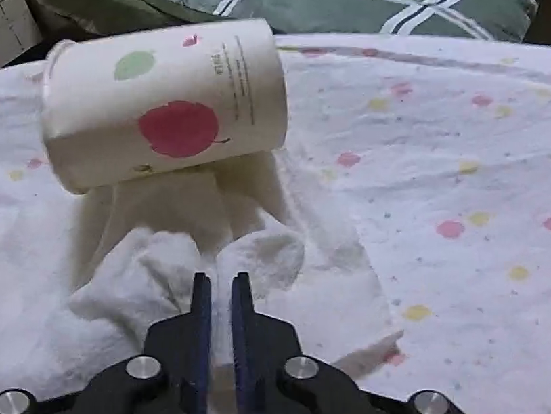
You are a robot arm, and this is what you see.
(1) Which side of centre would the paper cup appear on in a copy of this photo wrongly mirrored left-to-right twice, right or left?
Solution: left
(2) Counting pixel columns from the left edge, does the paper cup come after the middle column?
Solution: no
